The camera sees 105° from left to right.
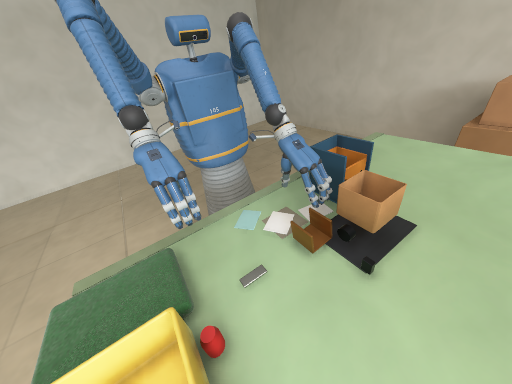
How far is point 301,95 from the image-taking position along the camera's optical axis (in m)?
4.054

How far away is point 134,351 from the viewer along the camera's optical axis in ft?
1.476

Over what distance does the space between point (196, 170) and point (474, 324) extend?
3.282 meters

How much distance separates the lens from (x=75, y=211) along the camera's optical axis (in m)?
2.790

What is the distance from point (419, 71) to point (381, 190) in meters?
2.724

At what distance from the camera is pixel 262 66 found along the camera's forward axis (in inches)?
28.89

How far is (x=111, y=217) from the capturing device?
2.519 m

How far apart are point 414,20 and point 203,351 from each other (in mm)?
3500

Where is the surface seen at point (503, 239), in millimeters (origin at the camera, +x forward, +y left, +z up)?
(616, -770, -148)

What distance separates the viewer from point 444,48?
84.27 inches

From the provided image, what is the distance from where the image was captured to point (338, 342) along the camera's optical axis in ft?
1.533

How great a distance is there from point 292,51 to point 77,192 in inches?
180.80

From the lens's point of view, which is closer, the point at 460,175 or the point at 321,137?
the point at 460,175

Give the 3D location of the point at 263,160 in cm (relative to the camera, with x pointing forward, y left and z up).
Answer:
(321.7, -12.2, 51.2)

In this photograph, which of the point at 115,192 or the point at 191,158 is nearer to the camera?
the point at 191,158

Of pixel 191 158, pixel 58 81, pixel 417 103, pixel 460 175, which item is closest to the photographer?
pixel 460 175

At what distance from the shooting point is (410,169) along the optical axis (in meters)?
1.002

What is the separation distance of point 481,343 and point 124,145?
4.665 m

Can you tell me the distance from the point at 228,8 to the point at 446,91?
155.18 inches

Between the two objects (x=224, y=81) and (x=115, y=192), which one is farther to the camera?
(x=115, y=192)

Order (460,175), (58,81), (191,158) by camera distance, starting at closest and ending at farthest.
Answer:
(460,175)
(191,158)
(58,81)

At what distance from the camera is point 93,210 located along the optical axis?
2.735 m

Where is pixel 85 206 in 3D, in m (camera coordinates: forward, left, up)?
(2.866, 2.469, -0.210)
